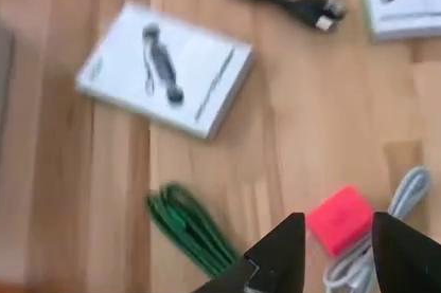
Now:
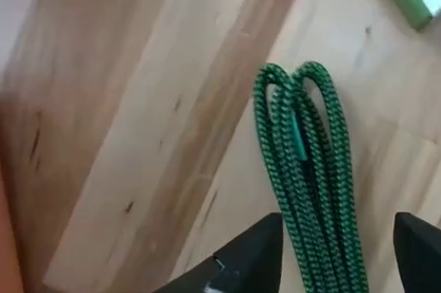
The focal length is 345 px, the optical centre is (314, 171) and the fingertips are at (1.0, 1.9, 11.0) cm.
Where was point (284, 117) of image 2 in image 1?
[168, 214]
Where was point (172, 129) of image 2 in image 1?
[119, 247]
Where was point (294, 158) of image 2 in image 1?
[180, 228]
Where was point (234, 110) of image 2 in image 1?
[145, 229]
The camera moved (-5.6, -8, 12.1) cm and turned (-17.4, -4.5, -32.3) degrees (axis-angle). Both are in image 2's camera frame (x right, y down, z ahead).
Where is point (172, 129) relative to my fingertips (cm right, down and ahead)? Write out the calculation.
In image 1: (119, 247)
Lens distortion: small
With the camera's turn undone = (119, 247) rotated by (17.4, 4.5, 32.3) degrees = (166, 39)
Parallax in y = 39 - 129 = -90 px
Pixels from centre = 39 - 171 = -132 px
Depth = (focal length · move down - pixels from centre · move ahead) / parallax = (345 · (-8) - (-132) · 12.1) / (-90) = (-2760 - (-1597.2)) / (-90) = -1162.8 / (-90) = 12.9 cm
Right of the camera = (x - centre x) · depth / focal length = (172 - 314) · 12.9 / 345 = -5.3 cm
Down from the camera = (y - centre y) · depth / focal length = (129 - 171) · 12.9 / 345 = -1.6 cm
Offset = (right, down, depth) - fingertips = (-5.3, -1.6, 12.9) - (1.0, 1.9, 11.0) = (-6.3, -3.5, 1.9) cm
Is that point where the fingertips would close? no
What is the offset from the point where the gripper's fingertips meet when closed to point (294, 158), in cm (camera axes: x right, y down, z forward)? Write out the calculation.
In image 1: (180, 228)
Lens distortion: small
With the camera's turn undone = (180, 228) rotated by (17.4, 4.5, 32.3) degrees = (225, 54)
Parallax in y = 54 - 158 = -104 px
Pixels from centre = 54 - 171 = -117 px
Depth = (focal length · move down - pixels from centre · move ahead) / parallax = (345 · (-8) - (-117) · 12.1) / (-104) = (-2760 - (-1415.7)) / (-104) = -1344.3 / (-104) = 12.9 cm
Right of the camera = (x - centre x) · depth / focal length = (294 - 314) · 12.9 / 345 = -0.7 cm
Down from the camera = (y - centre y) · depth / focal length = (158 - 171) · 12.9 / 345 = -0.5 cm
Offset = (right, down, depth) - fingertips = (-0.7, -0.5, 12.9) - (1.0, 1.9, 11.0) = (-1.7, -2.4, 1.9) cm
Is that point where the fingertips would close? no
